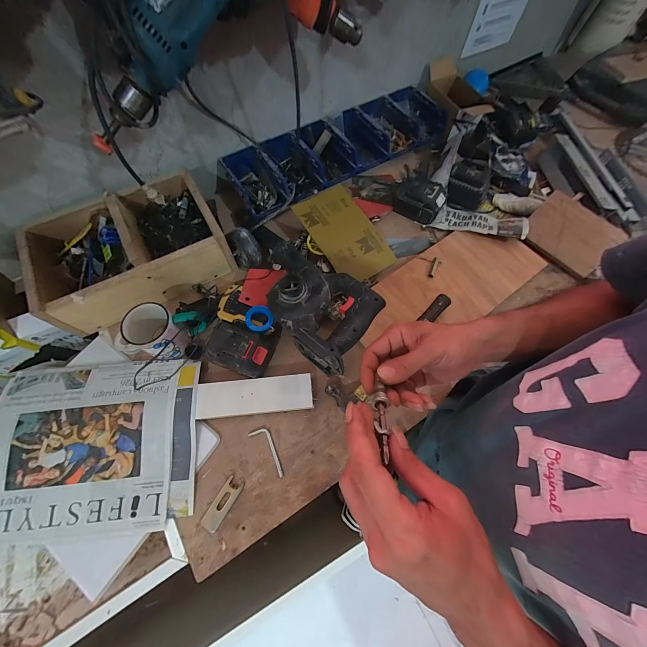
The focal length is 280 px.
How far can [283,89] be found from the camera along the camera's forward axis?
0.613 m

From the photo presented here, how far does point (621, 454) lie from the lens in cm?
18.6

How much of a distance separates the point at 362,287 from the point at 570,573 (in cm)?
38.2

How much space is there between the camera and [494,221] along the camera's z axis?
0.659 metres

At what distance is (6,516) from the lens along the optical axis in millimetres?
439

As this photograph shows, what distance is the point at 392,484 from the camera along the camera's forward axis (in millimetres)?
196

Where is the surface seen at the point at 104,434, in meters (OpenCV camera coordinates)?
(-0.369, 0.187, 0.471)

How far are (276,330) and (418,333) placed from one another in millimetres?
305

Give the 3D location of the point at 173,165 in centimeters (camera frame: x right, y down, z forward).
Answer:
(-32.8, -34.5, 61.1)

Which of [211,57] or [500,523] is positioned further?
[211,57]

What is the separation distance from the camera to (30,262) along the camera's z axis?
49.5cm

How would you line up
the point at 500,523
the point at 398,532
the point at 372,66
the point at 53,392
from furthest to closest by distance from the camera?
the point at 372,66, the point at 53,392, the point at 500,523, the point at 398,532

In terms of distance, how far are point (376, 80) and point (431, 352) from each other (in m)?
0.805

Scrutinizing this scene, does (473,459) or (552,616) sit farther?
(473,459)

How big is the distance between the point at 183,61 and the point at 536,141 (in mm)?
897

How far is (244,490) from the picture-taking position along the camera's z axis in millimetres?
462

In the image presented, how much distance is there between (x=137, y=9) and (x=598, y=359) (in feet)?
1.990

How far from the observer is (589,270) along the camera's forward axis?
60.7 cm

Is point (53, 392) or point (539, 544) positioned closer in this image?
point (539, 544)

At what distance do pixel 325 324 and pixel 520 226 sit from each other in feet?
1.616

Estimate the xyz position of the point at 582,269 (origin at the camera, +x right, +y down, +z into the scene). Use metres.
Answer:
(0.567, -0.118, 0.612)

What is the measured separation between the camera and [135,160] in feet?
1.854

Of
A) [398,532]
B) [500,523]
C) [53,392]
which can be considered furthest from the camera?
[53,392]
